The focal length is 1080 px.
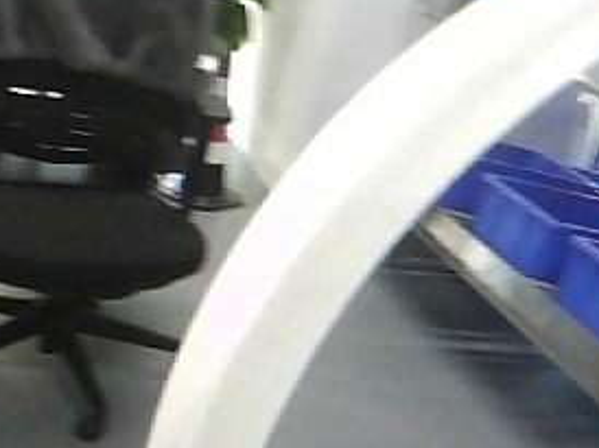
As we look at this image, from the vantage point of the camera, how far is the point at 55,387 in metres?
2.295

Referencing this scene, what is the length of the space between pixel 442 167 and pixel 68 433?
84.31 inches

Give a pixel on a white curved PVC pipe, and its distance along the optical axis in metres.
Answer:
(350, 178), 0.090 metres

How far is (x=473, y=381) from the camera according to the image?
2777 millimetres

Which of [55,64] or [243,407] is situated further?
[55,64]

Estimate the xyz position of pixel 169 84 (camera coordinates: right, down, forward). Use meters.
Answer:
(-0.278, -0.300, 2.380)

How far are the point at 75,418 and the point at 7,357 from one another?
28.0 centimetres

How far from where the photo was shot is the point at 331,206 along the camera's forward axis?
0.089 m

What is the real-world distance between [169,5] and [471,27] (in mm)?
2329

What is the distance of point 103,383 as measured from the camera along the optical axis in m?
2.362

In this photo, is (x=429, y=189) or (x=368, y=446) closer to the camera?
(x=429, y=189)

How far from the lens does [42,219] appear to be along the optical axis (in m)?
2.125

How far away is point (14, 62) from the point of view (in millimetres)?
2266

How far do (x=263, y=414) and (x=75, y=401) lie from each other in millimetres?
2248

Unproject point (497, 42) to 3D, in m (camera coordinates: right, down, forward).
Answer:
(0.015, -0.014, 0.091)

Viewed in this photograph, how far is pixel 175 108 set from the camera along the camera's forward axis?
2413 mm

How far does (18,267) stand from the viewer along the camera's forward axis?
1.937m
